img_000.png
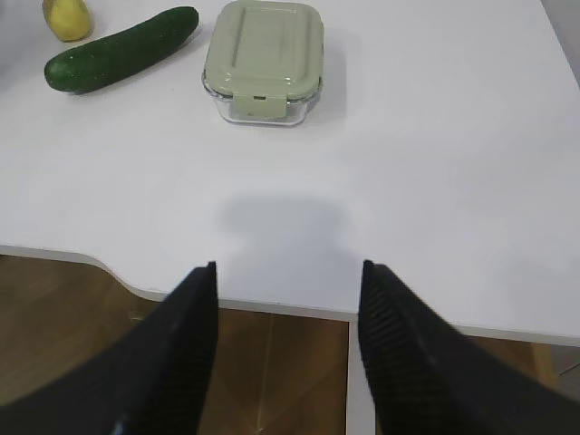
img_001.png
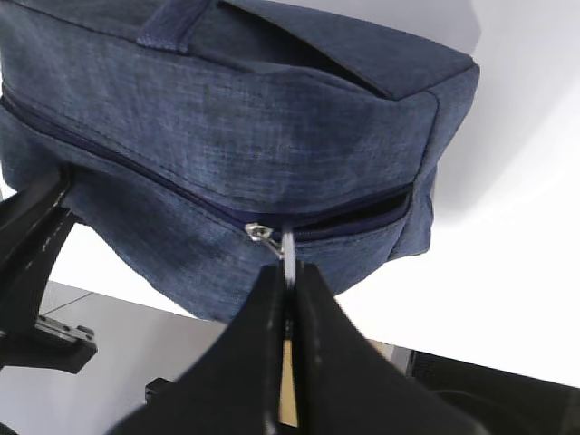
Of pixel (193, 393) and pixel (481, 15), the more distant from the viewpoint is pixel (481, 15).
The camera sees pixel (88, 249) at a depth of 566 millimeters.
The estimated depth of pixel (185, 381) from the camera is 69 millimeters.
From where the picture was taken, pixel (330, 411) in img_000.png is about 1105 millimeters away.
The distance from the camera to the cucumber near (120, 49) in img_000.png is 435 millimeters.
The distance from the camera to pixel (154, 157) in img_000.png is 398 millimeters.
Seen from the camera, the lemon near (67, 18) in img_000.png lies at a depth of 467 millimeters.
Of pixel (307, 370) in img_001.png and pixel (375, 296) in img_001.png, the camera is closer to pixel (307, 370) in img_001.png.
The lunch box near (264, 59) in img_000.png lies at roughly 395 millimeters from the camera.
